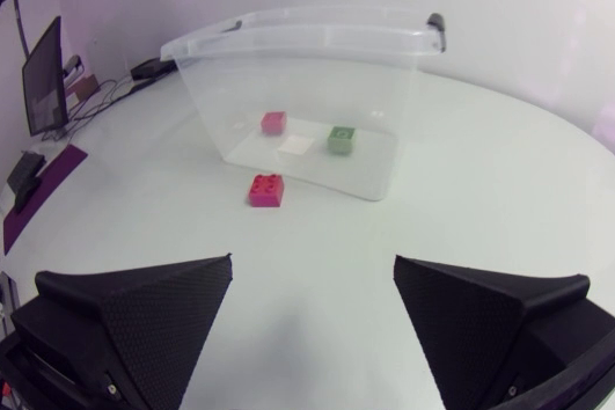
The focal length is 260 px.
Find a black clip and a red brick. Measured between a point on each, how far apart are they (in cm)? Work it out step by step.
Black clip: at (436, 21), depth ≈ 16.7 cm
Red brick: at (265, 190), depth ≈ 27.9 cm
Difference across the image ≈ 20.7 cm
Depth difference = 27.9 - 16.7 = 11.2 cm
Distance = √(difference across the image² + depth difference²) = √(20.7² + 11.2²) = 23.5 cm
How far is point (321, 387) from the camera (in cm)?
15.6
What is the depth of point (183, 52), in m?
0.215
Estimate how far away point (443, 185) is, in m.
0.288
